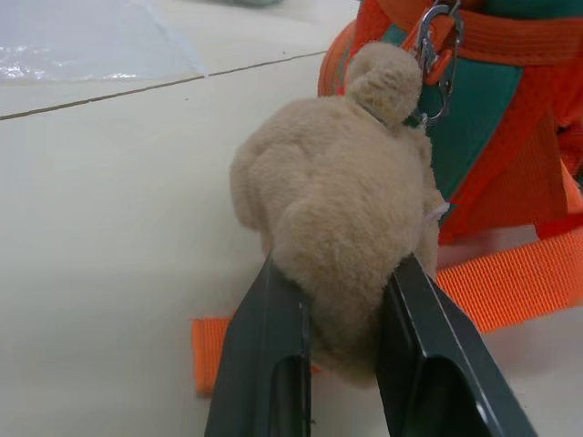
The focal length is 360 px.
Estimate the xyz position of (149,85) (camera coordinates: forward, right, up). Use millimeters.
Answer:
(255, -101, 96)

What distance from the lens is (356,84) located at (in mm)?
88

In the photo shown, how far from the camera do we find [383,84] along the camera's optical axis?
0.085m

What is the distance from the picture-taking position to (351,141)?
8.1 cm

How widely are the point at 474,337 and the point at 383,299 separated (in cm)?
1.6

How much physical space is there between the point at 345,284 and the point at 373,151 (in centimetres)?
3.1

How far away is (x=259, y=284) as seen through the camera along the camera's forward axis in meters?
0.066

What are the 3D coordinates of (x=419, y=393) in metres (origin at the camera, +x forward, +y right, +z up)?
(0.062, 0.022, -0.030)

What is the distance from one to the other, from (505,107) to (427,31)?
37mm

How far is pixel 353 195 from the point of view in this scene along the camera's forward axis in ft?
0.228

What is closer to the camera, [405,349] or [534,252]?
[405,349]

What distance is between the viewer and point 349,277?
0.066 meters

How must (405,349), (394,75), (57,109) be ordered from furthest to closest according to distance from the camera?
(57,109), (394,75), (405,349)

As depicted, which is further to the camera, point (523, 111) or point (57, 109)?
point (57, 109)

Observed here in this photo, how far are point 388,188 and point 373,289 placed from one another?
0.021 meters

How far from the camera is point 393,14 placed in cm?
11.3

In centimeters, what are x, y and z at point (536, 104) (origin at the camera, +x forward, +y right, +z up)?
(11.2, 7.8, 3.7)

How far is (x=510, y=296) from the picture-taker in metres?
0.115

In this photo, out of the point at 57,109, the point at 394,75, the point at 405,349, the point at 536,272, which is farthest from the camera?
the point at 57,109

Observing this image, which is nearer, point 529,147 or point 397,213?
point 397,213

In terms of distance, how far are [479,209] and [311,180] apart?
9.6 centimetres

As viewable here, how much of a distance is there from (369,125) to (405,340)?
0.050m

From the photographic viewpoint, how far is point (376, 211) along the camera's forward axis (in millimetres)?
69
